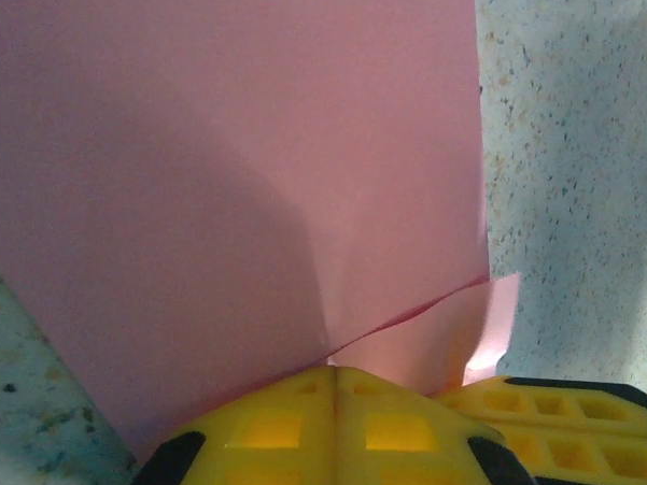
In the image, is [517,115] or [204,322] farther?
[517,115]

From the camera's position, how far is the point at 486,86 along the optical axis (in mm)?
113

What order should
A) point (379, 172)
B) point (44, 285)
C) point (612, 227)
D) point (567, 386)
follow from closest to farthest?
1. point (44, 285)
2. point (379, 172)
3. point (567, 386)
4. point (612, 227)

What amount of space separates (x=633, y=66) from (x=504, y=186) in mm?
114

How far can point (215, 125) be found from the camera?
0.067m

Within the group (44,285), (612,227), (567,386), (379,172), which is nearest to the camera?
(44,285)

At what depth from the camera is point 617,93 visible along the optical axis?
0.175 meters

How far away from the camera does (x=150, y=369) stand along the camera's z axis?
68 millimetres

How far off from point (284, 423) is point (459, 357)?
0.067m

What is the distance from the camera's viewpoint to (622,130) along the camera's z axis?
18.7cm

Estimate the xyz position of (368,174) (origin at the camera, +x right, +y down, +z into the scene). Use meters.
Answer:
(0.010, -0.015, 0.091)

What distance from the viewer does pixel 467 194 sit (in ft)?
0.383

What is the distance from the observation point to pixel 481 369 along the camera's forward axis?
0.426 ft

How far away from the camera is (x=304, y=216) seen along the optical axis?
0.082 metres

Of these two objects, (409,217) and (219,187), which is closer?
(219,187)

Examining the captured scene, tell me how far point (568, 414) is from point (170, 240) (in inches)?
4.15

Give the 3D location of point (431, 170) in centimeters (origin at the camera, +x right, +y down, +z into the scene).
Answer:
(2.7, -1.8, 10.4)

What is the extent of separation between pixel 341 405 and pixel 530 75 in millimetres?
113

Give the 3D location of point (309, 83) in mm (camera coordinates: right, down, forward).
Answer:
(-3, -29, 77)

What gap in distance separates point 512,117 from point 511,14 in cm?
2.8

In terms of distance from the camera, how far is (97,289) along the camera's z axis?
0.061m

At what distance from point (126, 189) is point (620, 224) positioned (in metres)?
0.234

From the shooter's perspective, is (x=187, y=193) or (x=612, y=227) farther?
(x=612, y=227)
